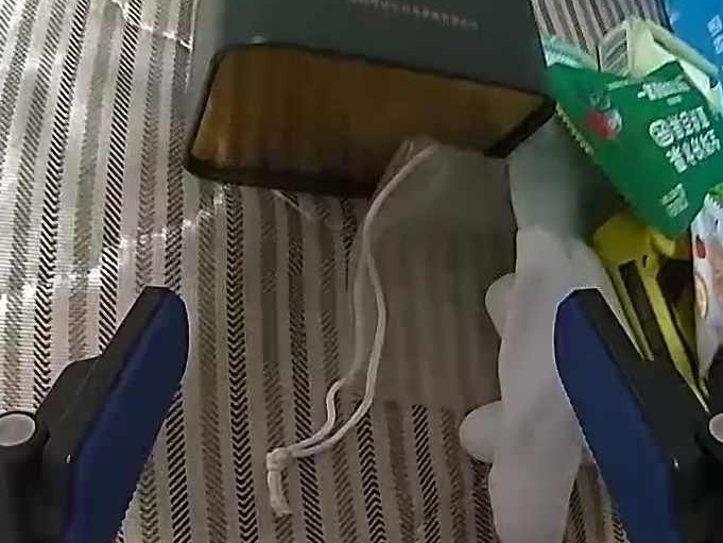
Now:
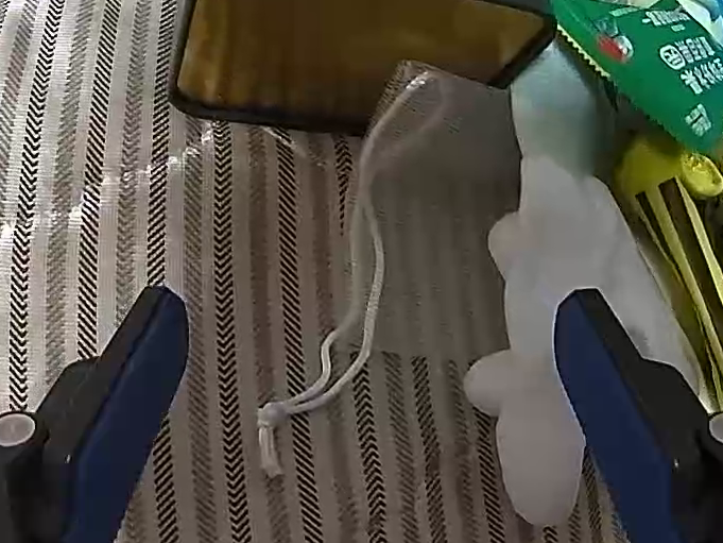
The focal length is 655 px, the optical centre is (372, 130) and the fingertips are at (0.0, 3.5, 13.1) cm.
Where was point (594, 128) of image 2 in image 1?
[584, 196]
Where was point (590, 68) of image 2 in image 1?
[581, 148]
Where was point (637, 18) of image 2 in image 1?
[632, 92]
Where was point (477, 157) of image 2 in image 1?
[475, 220]
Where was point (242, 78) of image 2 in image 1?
[253, 143]
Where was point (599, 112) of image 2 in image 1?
[589, 182]
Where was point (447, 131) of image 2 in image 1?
[447, 196]
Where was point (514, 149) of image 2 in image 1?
[509, 216]
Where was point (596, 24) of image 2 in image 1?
[589, 99]
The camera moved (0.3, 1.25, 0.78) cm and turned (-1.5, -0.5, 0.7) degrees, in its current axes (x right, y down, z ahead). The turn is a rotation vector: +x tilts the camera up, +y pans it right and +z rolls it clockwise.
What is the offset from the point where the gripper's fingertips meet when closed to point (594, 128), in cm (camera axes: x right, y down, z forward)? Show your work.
Match in image 1: (584, 196)
Lens distortion: small
With the camera's turn undone = (584, 196) rotated by (1.5, 0.5, -0.7) degrees = (591, 176)
Parallax in y = 176 - 128 = 48 px
Pixels from centre = 176 - 130 = 46 px
Depth = (focal length * move down - pixels from centre * move ahead) / parallax = (655 * 1.25 - 46 * 0.78) / 48 = (818.75 - 35.88) / 48 = 782.87 / 48 = 16.3 cm
Right of the camera: about 5.8 cm
Down from the camera: about -0.1 cm
Offset = (right, down, depth) - fingertips = (5.8, -0.1, 16.3) - (0.0, 3.5, 13.1) = (5.8, -3.6, 3.2) cm
Between the fingers? no
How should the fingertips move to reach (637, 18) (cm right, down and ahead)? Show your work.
Match in image 1: (632, 92)
Lens distortion: too large to triangulate
Depth by eye: about 17.5 cm
Right of the camera: about 7.6 cm
Down from the camera: about -3.2 cm
Offset = (right, down, depth) - fingertips = (7.6, -3.2, 17.5) - (0.0, 3.5, 13.1) = (7.6, -6.7, 4.4) cm
Between the fingers? no
